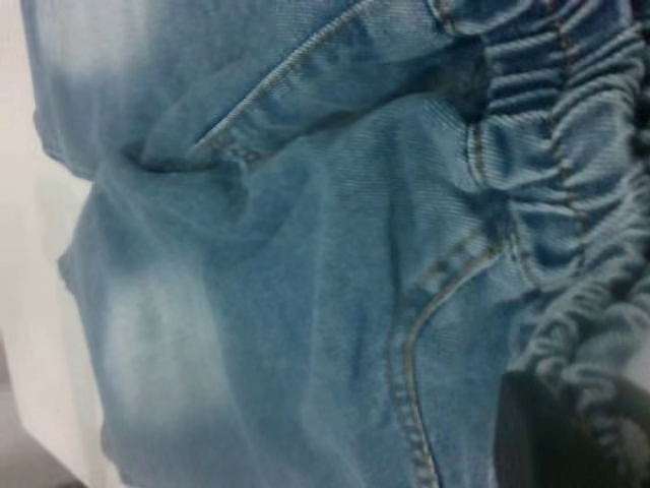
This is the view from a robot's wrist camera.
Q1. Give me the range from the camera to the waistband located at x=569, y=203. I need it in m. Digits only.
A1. 0.154

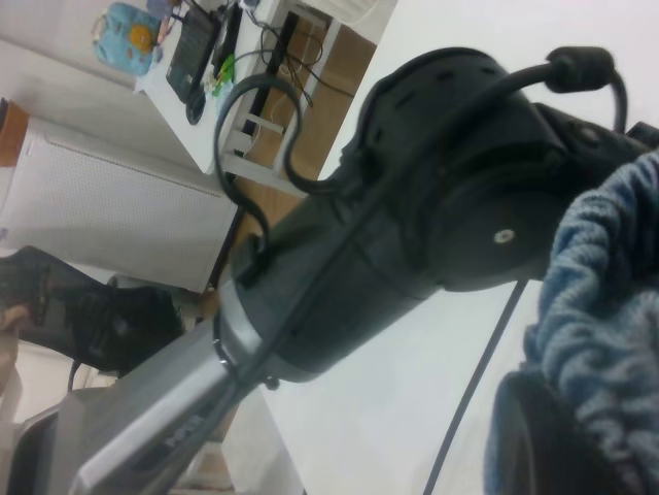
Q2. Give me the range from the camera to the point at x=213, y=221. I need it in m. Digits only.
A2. 3.159

